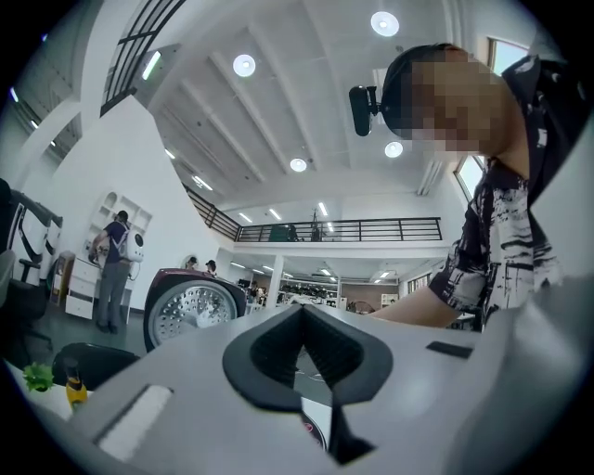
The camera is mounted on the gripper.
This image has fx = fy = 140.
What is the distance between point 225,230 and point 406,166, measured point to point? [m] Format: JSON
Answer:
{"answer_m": 7.77}
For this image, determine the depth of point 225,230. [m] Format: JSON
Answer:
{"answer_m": 5.46}
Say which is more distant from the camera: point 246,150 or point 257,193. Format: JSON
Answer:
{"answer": "point 257,193"}
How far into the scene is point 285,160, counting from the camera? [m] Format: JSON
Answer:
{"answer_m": 5.73}
